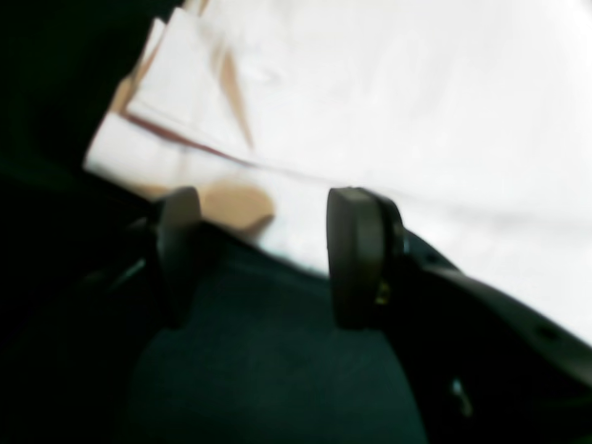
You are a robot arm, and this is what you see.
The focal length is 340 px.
[request] Compute the depth of the spot at pixel (408, 427) in camera coordinates.
A) 0.429 m
B) 0.169 m
C) 0.269 m
[reply] B)
[request] What is the Euclidean distance between the spot at pixel (513, 119) and the spot at pixel (228, 110)?
A) 0.083 m
B) 0.132 m
C) 0.211 m
D) 0.052 m
[reply] C)
[request] Is the separation between the spot at pixel (513, 119) and the camera under 0.2 m?
A) No
B) Yes
[reply] A)
[request] Depth of the spot at pixel (423, 21) from the viewer?
A) 0.097 m
B) 0.224 m
C) 0.148 m
D) 0.064 m
[reply] B)
